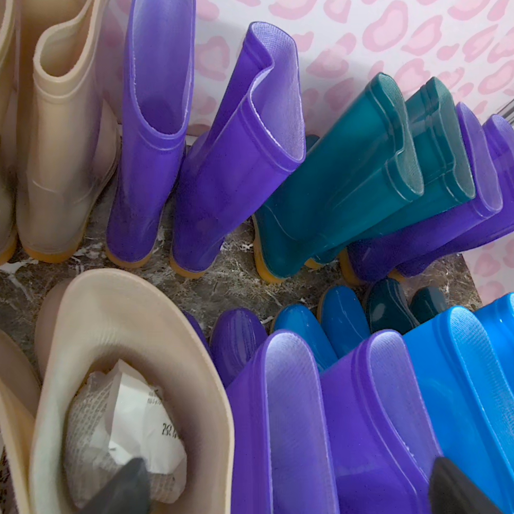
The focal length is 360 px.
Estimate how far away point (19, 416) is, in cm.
15.0
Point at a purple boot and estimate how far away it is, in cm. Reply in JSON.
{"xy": [162, 13], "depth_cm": 27.0}
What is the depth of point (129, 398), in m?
0.213
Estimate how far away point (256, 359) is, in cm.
21.1
